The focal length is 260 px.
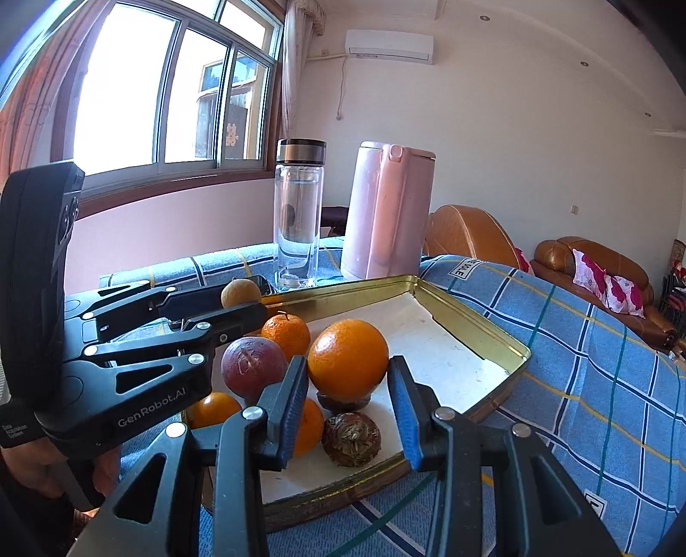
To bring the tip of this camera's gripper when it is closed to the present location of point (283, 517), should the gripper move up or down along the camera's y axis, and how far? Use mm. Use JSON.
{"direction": "down", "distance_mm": 79}

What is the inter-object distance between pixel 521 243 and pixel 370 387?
9.021 feet

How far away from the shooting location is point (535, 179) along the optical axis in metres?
1.868

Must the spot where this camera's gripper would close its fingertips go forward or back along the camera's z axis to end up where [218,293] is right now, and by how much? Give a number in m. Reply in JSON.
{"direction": "forward", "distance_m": 0.034}

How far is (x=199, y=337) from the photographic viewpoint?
0.108m

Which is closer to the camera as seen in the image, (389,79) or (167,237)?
(167,237)

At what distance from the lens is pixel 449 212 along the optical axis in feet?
4.730

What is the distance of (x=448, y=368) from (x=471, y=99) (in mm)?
2576

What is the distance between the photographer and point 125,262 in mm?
876

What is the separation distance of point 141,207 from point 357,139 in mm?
1909

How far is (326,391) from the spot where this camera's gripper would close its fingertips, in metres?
0.024

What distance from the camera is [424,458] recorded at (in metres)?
0.062

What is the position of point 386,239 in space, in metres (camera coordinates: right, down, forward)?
(0.051, -0.070, 0.323)

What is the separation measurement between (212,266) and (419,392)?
0.380 metres

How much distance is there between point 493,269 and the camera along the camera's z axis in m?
0.391

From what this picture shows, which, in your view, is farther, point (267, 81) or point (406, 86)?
point (406, 86)

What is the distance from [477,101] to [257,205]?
2.179 m

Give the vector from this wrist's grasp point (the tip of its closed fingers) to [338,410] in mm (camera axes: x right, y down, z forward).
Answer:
(-6, 47, 49)

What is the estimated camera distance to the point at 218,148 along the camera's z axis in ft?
4.422

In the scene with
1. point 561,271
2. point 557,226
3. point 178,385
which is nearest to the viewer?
point 178,385

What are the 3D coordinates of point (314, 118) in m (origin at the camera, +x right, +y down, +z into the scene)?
(-0.300, -1.661, 2.066)

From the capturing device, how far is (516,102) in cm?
158.0

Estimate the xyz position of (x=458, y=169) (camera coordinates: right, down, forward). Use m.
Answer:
(1.028, -1.145, 2.044)

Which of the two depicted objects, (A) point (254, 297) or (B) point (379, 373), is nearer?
(B) point (379, 373)

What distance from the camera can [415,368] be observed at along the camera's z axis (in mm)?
248

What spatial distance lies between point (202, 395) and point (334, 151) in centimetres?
251.2

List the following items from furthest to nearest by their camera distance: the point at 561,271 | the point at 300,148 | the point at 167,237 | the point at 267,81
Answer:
1. the point at 561,271
2. the point at 267,81
3. the point at 167,237
4. the point at 300,148
